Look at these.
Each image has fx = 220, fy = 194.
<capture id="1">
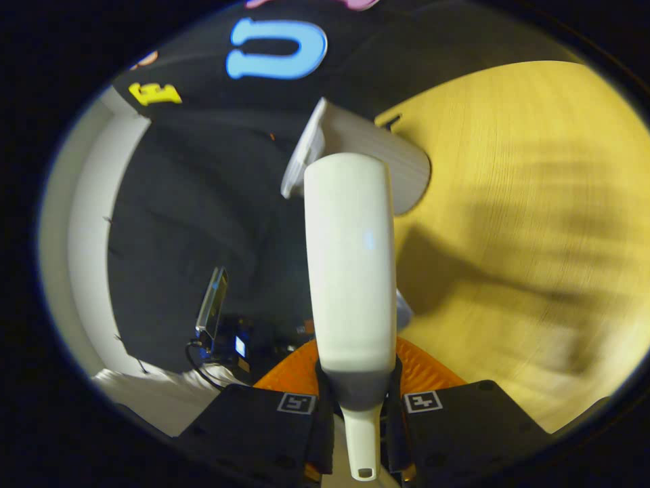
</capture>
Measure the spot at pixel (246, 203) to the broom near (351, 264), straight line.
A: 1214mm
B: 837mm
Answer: B
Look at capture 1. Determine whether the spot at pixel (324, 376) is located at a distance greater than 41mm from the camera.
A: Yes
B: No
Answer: A
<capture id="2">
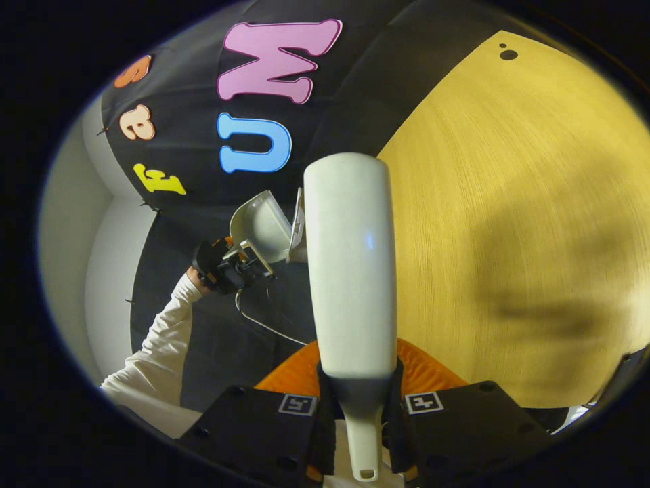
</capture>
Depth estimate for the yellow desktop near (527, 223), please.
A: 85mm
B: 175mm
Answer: B
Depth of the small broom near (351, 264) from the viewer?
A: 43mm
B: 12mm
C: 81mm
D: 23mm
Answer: C
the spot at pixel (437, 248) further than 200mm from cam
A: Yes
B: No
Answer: A
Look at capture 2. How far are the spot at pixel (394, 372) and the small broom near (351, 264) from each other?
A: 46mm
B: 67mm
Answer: B
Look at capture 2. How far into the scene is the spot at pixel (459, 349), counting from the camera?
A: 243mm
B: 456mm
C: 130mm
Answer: A
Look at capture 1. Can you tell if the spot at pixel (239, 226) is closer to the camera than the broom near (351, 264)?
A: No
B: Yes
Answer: A
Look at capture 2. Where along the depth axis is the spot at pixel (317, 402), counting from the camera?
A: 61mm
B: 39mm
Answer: A
